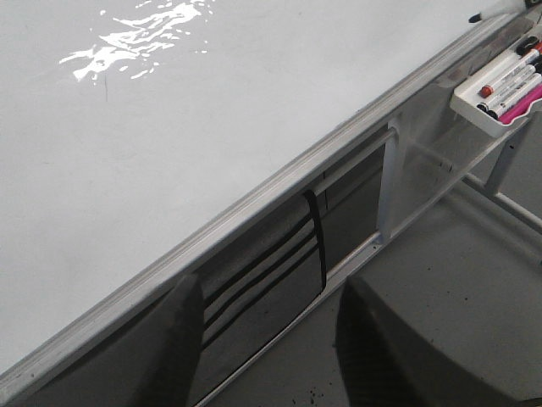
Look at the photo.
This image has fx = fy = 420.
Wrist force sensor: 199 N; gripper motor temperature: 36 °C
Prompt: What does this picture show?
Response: It shows a glossy white board with a metal edge, a white tray of markers at the upper right, and two dark gripper fingers in the foreground.

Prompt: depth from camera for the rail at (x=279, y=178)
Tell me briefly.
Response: The camera is 0.354 m from the rail at (x=279, y=178).

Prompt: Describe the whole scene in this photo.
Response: A large white glossy surface, which looks like a whiteboard, runs diagonally across the picture with a metal rail along its edge and bright reflections near the top. At the upper right, a white tray holds several markers, and another pen-like object rests near the top corner. Below are a metal frame and a grey surface, with two dark, blurry gripper fingers at the bottom.

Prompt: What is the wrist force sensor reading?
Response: The wrist force sensor reads 199 N.

